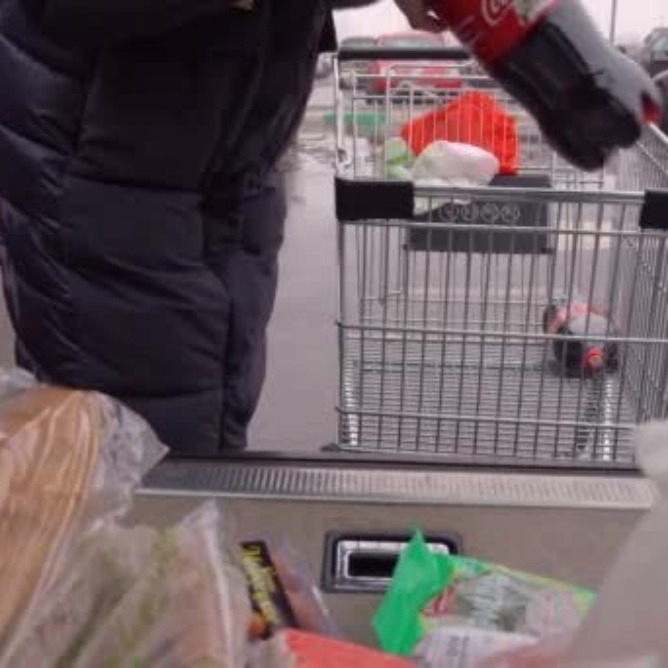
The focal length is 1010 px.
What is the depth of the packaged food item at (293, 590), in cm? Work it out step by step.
Endpoints: (263, 539), (263, 638)
Physical span ~ 9.1 cm
Span in the image = 638 - 539 = 99 px
Distance = focal length * physical span / span in the image = 1010 * 9.1 / 99 = 92.8 cm
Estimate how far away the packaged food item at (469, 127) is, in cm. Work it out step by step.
Endpoints: (400, 129), (518, 155)
Physical span ~ 26.0 cm
Span in the image = sqrt((518 - 400)**2 + (155 - 129)**2) = 121 px
Distance = focal length * physical span / span in the image = 1010 * 26.0 / 121 = 217.0 cm
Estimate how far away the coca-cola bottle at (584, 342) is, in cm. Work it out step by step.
Endpoints: (579, 301), (579, 377)
Physical span ~ 15.1 cm
Span in the image = 377 - 301 = 76 px
Distance = focal length * physical span / span in the image = 1010 * 15.1 / 76 = 200.7 cm
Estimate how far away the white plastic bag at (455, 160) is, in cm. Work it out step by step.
Endpoints: (413, 163), (499, 169)
Physical span ~ 16.5 cm
Span in the image = sqrt((499 - 413)**2 + (169 - 163)**2) = 86 px
Distance = focal length * physical span / span in the image = 1010 * 16.5 / 86 = 193.8 cm
